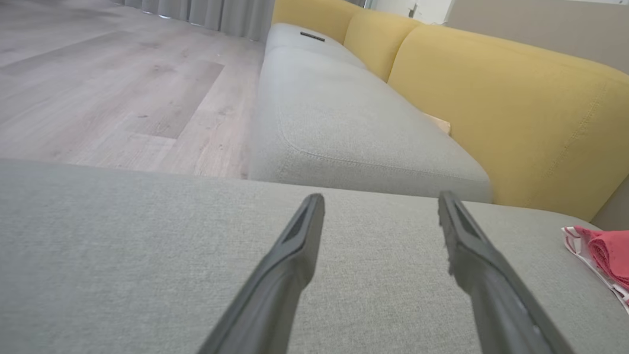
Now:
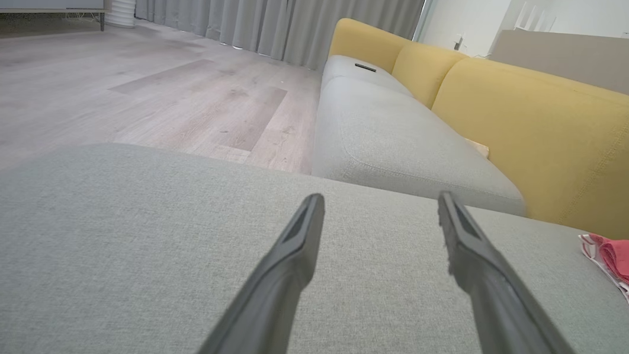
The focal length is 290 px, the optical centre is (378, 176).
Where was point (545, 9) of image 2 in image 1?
out of view
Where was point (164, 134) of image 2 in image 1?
[61, 125]
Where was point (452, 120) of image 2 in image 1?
[409, 93]
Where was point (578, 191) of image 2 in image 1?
[548, 169]
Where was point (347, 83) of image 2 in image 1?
[290, 54]
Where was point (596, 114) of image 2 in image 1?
[566, 84]
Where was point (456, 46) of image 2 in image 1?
[410, 13]
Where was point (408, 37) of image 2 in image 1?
[360, 3]
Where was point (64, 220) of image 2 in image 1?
out of view
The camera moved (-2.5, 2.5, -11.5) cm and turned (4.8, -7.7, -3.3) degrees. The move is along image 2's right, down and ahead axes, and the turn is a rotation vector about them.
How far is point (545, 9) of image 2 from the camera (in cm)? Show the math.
Match in image 1: out of view, so can't triangulate
Depth by eye ≈ 176.6 cm
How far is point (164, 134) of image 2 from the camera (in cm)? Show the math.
Match in image 1: (61, 125)
Lens distortion: too large to triangulate
Depth by eye ≈ 111.6 cm
